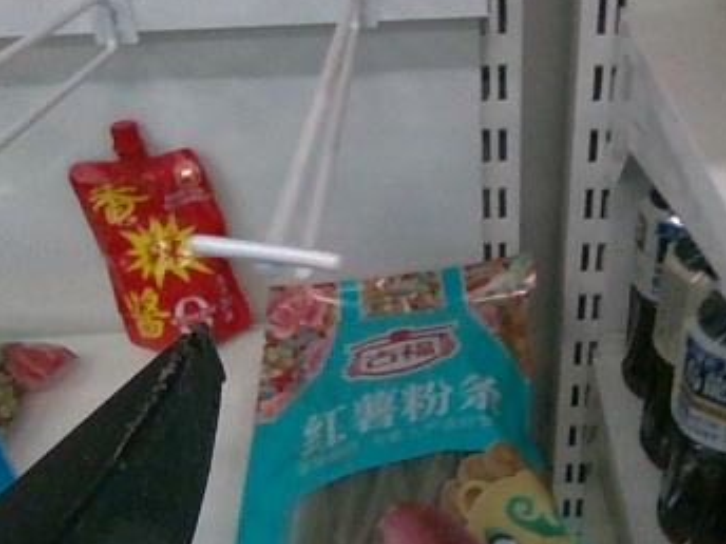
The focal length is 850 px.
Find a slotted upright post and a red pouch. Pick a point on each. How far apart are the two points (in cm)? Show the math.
Slotted upright post: at (596, 72), depth ≈ 58.5 cm
Red pouch: at (155, 251), depth ≈ 59.6 cm
Difference across the image ≈ 33.2 cm
Depth difference = 59.6 - 58.5 = 1.1 cm
Distance = √(difference across the image² + depth difference²) = √(33.2² + 1.1²) = 33.2 cm
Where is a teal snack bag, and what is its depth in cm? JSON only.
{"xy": [408, 496], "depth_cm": 46.0}
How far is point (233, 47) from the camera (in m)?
0.54
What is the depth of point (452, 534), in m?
0.44
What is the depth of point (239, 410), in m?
0.58
